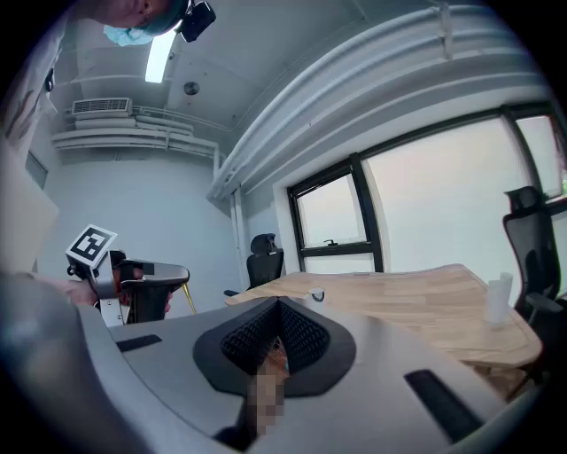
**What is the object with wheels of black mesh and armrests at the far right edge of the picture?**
It is a black office chair.

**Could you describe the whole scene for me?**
This is a wide, fisheye view of a pale room with exposed white pipes near the ceiling and dark-framed windows along one side. A light wood table stands by the windows with dark chairs around it. Someone leans in at the upper left, and a handheld device with a patterned marker is visible on the left.

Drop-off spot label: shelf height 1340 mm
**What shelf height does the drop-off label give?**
1340 mm.

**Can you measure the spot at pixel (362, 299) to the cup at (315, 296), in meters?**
0.25 metres

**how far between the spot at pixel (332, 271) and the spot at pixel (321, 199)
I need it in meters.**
0.82 metres

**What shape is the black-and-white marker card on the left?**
Square.

